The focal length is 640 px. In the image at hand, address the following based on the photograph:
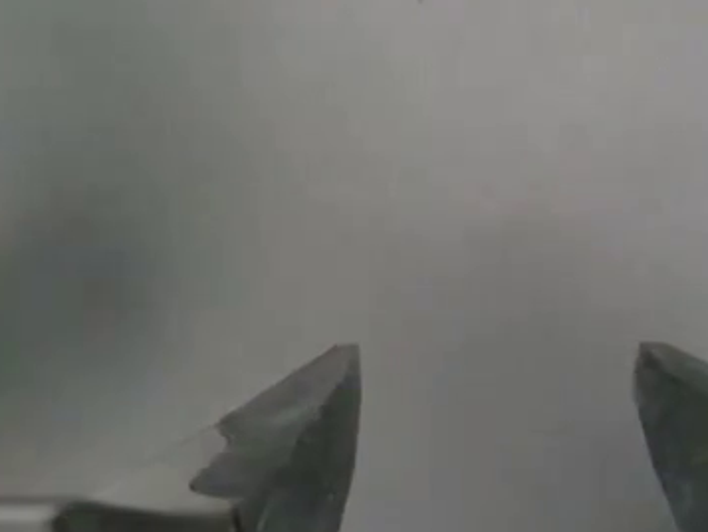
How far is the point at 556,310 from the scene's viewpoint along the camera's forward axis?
193mm

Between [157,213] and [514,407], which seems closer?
[514,407]

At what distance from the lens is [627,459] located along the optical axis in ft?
0.612

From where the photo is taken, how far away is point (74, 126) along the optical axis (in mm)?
240

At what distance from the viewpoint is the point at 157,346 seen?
0.755 feet

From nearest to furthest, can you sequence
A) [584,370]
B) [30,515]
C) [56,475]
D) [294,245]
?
[30,515], [584,370], [294,245], [56,475]

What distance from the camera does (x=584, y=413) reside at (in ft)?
0.624

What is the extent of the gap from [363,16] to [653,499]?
17.7 centimetres

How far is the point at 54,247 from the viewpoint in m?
0.242

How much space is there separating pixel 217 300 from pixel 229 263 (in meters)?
0.013

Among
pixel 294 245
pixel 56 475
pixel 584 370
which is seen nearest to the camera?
pixel 584 370

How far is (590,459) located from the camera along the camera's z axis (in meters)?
0.190

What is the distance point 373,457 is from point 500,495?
4.2cm

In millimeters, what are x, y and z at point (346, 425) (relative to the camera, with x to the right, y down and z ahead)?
(-1, 23, 95)

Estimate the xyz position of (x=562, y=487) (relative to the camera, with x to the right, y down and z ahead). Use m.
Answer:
(0.064, 0.068, 0.192)

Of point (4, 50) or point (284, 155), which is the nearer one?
point (284, 155)

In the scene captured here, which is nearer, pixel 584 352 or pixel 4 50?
pixel 584 352

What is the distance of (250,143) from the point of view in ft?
0.726

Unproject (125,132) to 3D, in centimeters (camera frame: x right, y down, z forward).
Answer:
(-7.8, -4.7, 23.4)

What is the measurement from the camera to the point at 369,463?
20.9cm

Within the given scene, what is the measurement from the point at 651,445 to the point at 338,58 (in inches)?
6.34

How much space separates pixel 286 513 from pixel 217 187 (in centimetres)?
16.7

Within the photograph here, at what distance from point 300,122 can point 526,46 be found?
0.254ft
